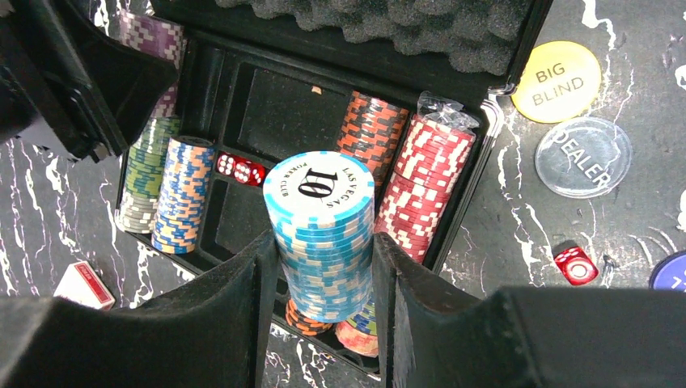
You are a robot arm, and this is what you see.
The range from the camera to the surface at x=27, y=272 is 18.7 in.
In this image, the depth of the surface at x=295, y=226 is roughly 4.6 in.
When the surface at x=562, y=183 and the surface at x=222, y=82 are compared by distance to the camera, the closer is the surface at x=562, y=183.
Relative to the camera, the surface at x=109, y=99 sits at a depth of 7.8 in.
